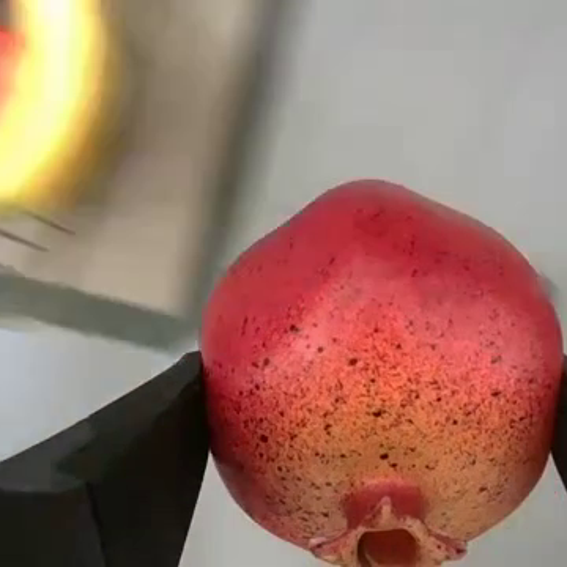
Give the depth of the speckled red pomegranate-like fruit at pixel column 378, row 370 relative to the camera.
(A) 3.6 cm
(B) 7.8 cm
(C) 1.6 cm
B

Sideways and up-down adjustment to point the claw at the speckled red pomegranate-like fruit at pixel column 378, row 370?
left: 0.3 cm, up: 1.7 cm

